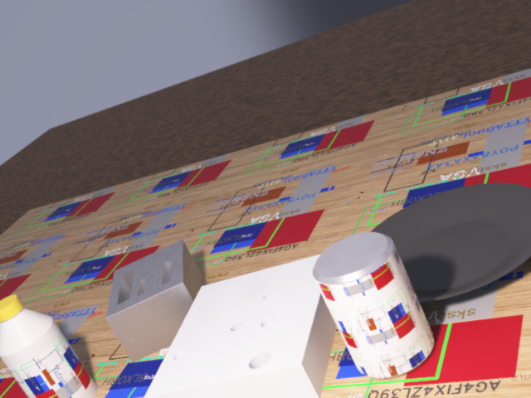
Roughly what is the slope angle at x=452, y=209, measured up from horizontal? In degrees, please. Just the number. 27
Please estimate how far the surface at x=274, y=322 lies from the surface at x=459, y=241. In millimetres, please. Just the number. 218
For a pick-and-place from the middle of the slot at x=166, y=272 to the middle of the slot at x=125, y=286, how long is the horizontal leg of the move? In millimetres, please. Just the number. 56
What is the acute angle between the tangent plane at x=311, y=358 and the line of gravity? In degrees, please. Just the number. 0
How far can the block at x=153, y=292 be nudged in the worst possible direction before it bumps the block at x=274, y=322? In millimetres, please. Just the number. 4
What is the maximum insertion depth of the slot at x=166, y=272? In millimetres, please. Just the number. 5
